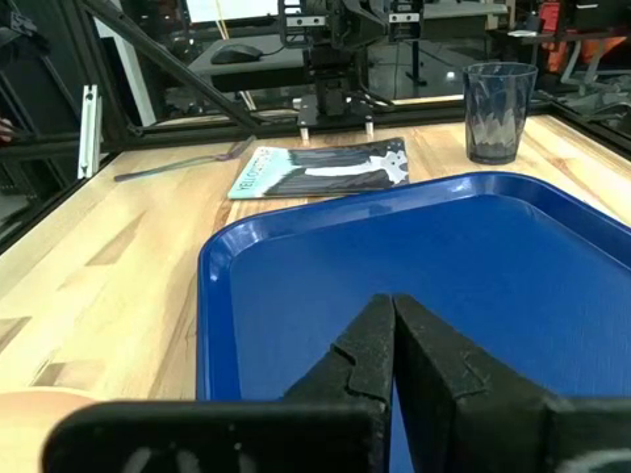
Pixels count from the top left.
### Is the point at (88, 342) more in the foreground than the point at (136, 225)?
yes

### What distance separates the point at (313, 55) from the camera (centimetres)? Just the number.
65.6

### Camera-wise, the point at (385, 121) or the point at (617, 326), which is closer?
point at (617, 326)

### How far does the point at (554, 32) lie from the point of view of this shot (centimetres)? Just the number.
205.5

